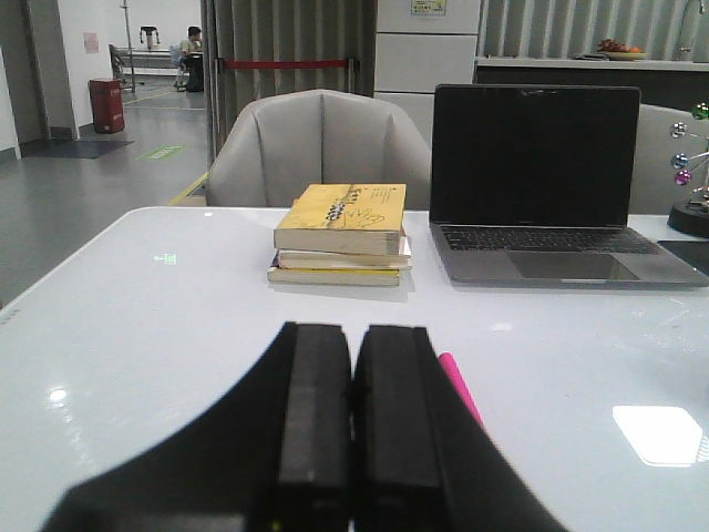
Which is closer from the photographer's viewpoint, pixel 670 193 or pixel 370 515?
pixel 370 515

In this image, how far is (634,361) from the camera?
19.29 inches

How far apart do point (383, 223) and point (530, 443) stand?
30.8cm

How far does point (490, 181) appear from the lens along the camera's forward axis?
81.4cm

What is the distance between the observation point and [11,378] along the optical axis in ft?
1.473

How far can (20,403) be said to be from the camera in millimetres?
419

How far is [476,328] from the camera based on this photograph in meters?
0.541

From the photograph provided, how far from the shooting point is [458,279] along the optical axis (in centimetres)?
63.3

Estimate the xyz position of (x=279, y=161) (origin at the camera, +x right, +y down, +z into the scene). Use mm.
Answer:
(-160, -169, 1149)

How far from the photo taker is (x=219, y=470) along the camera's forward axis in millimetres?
67

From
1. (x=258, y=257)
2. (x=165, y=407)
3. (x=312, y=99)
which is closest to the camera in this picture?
(x=165, y=407)

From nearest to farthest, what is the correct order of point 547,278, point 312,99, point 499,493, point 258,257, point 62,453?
point 499,493
point 62,453
point 547,278
point 258,257
point 312,99

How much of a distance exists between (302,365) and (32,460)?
356 millimetres

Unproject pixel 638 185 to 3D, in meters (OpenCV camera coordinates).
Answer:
(0.568, -0.112, 1.098)

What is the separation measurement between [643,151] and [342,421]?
1.191 m

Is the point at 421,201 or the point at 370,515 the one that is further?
the point at 421,201

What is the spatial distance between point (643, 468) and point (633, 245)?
1.472ft

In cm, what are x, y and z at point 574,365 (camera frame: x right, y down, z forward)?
(19.4, 11.0, 48.4)

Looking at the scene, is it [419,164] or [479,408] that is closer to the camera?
[479,408]

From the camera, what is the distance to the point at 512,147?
2.643 ft

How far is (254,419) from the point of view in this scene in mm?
80

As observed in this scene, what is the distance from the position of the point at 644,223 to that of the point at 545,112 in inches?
10.22

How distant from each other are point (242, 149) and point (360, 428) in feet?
3.482
